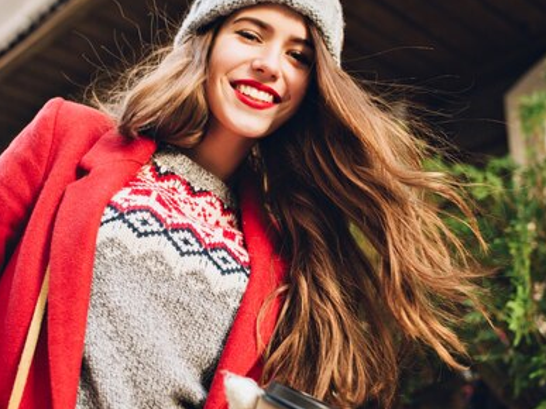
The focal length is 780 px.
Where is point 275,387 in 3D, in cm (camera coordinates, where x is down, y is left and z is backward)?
(30, 0, -127)

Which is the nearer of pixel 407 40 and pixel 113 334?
pixel 113 334

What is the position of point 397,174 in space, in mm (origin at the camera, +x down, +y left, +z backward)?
(-81, -333, -2109)

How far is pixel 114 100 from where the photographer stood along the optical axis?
2428 millimetres

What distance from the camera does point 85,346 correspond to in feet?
5.18

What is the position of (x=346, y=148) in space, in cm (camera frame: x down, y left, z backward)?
(-15, -20, -217)

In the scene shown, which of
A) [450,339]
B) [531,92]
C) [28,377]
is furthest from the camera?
[531,92]

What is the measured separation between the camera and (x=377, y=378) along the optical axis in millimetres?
2019

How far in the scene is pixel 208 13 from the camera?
2.08 metres

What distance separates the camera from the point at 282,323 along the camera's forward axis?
187 cm

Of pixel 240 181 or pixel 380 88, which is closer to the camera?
pixel 240 181

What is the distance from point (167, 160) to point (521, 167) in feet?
5.88

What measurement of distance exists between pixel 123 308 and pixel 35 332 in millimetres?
195

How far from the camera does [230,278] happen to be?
1.83m

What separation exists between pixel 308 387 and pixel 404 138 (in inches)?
31.4

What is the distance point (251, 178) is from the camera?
215cm

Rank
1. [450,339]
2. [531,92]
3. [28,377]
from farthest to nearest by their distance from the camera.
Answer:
[531,92] → [450,339] → [28,377]

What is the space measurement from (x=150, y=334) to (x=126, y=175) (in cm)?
38

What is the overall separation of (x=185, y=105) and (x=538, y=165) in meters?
1.68

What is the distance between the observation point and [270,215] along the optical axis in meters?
2.06

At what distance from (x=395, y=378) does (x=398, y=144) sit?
65 cm

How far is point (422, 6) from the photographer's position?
14.9 feet

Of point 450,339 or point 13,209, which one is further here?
point 450,339
